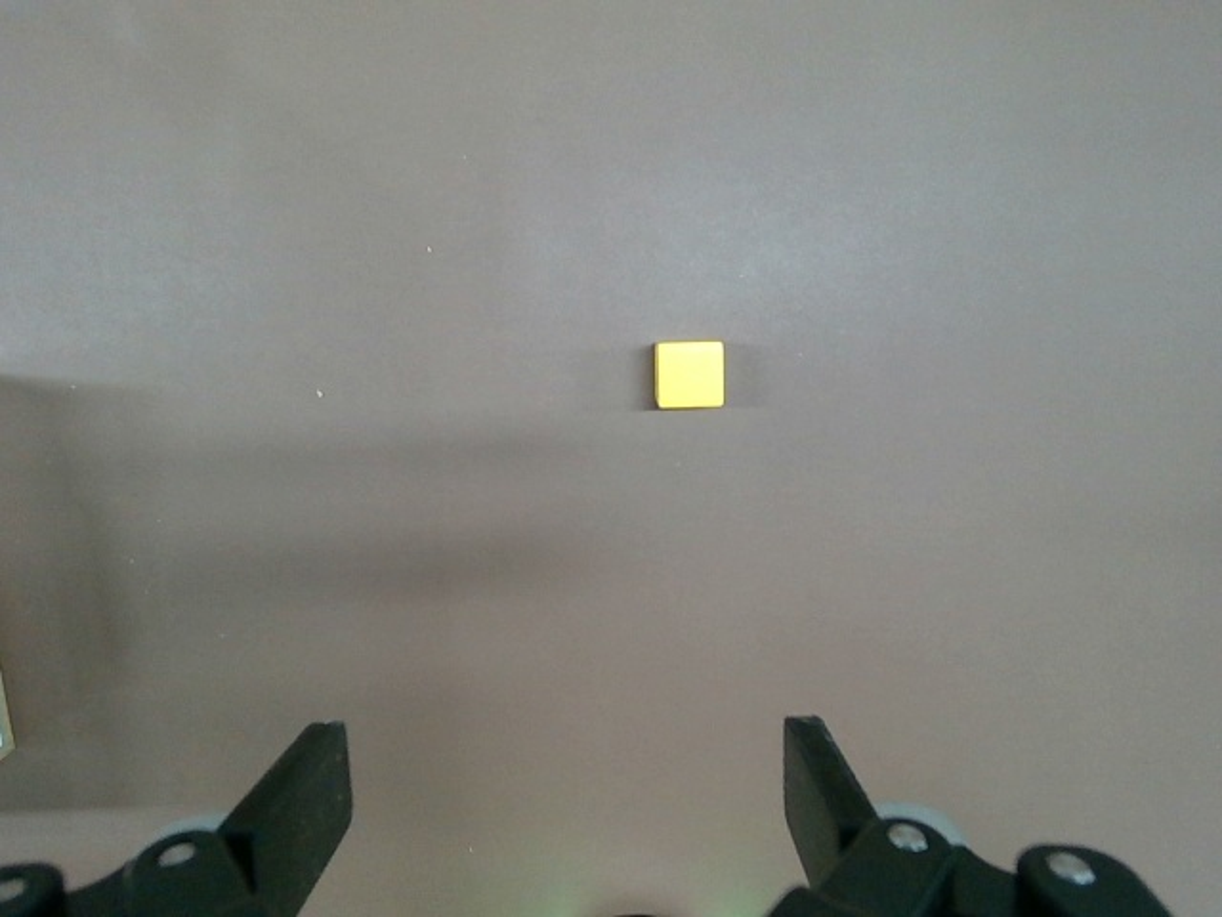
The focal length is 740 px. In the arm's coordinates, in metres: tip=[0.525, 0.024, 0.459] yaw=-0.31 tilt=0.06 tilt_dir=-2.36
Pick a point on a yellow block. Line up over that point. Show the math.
Yellow block: pixel (688, 377)
Spot straight below the gripper: (611, 440)
Error right in the image ≈ 0.061 m
Error up in the image ≈ 0.055 m
Image right, in the arm's axes = (cos(yaw), sin(yaw)) = (cos(-0.31), sin(-0.31)) = (0.952, -0.305)
Image up, in the arm's axes = (-sin(yaw), cos(yaw)) = (0.305, 0.952)
Move = error right × image right + error up × image up = 0.061 × (0.952, -0.305) + 0.055 × (0.305, 0.952) = (0.075, 0.034) m
Goal = tip + move = (0.525, 0.024) + (0.075, 0.034) = (0.600, 0.058) m
Length of the move = √(0.075² + 0.034²) = 0.082 m
Lined up already (within 0.02 m)? 0.082 ≥ 0.02, so no
